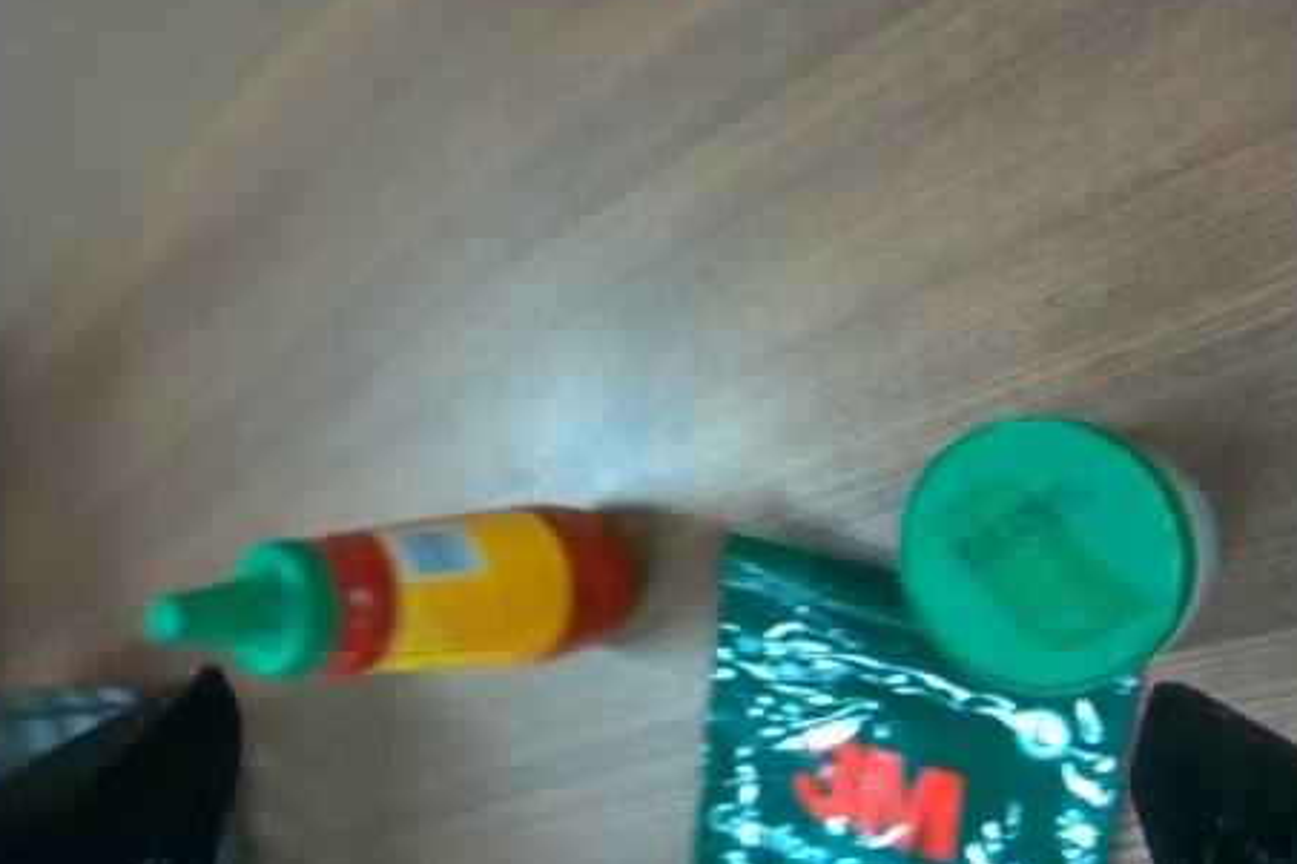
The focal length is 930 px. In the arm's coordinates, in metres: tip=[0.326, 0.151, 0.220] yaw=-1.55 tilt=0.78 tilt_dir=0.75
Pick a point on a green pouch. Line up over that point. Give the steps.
Green pouch: pixel (913, 787)
Going straight down, the gripper lands at: (1041, 601)
Error right in the image: about -0.059 m
Error up in the image: about -0.069 m
Image right, in the arm's axes = (cos(yaw), sin(yaw)) = (cos(-1.55), sin(-1.55)) = (0.021, -1.000)
Image up, in the arm's axes = (-sin(yaw), cos(yaw)) = (1.000, 0.021)
Move = error right * image right + error up * image up = -0.059 * (0.021, -1.000) + (-0.069) * (1.000, 0.021) = (-0.070, 0.058) m
New position = tip + move = (0.326, 0.151) + (-0.070, 0.058) = (0.256, 0.209) m
Distance to move = sqrt((-0.070)^2 + 0.058^2) = 0.091 m
Lined up before moving (within 0.02 m)? 0.091 >= 0.02, so no
